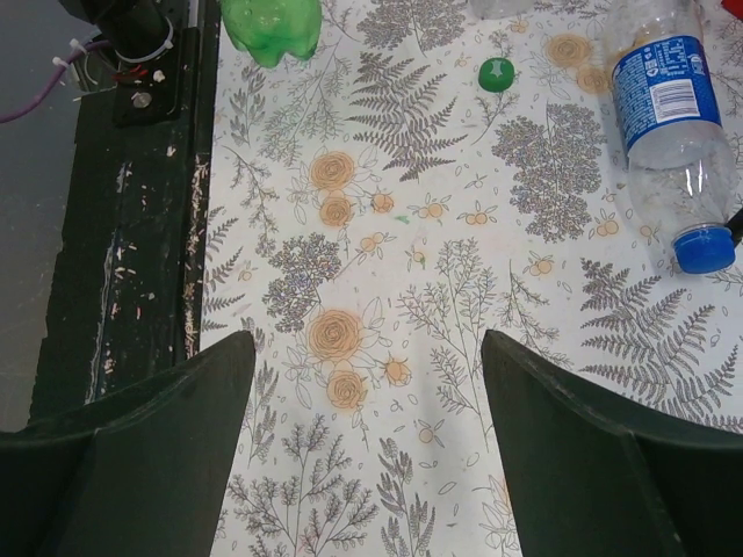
Query: If a finger tracing straight across the picture must touch the green cap at (496, 70) before the blue cap at (705, 250), does it start from the left or right?
Result: Left.
Query: Does nudging the green cap at (496, 70) toward the right edge of the picture mean closing in on the blue cap at (705, 250) sideways?
Result: Yes.
Query: If you pan a magnifier upward starting at the photo's bottom edge, which of the blue cap at (705, 250) or the green cap at (496, 70) does it pass over first?
Result: The blue cap.
